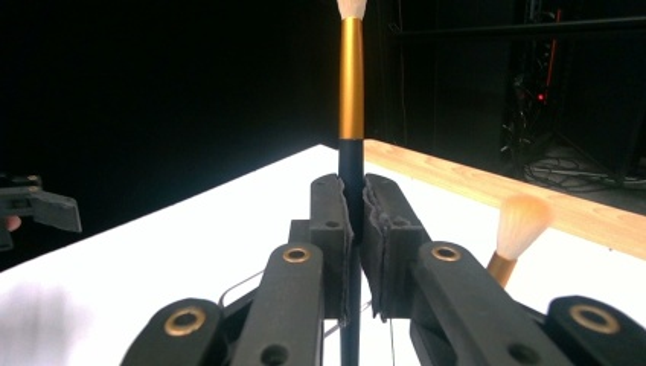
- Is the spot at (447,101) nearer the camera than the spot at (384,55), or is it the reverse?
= spot at (384,55)
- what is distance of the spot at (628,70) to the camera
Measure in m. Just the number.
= 1.26
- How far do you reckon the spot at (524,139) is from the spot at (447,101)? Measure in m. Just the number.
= 0.48
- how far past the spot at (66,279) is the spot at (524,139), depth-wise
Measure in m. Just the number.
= 1.32
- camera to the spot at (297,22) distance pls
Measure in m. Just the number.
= 1.11
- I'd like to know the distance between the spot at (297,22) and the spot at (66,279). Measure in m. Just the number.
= 1.02
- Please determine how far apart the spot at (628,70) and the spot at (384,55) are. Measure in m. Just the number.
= 0.93
